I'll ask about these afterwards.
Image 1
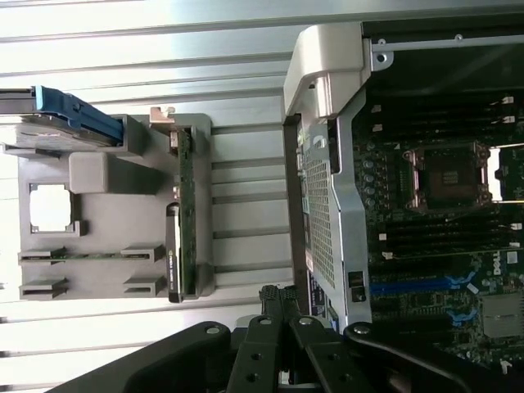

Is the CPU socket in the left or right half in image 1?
right
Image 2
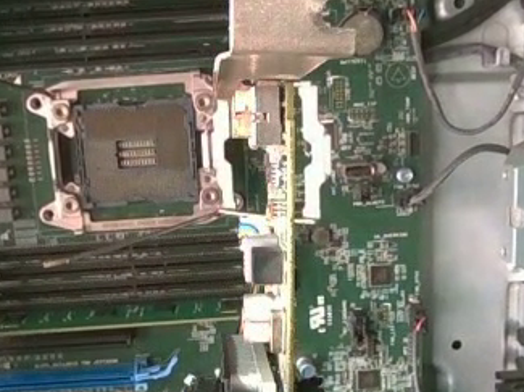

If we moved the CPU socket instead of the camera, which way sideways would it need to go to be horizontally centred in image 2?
right
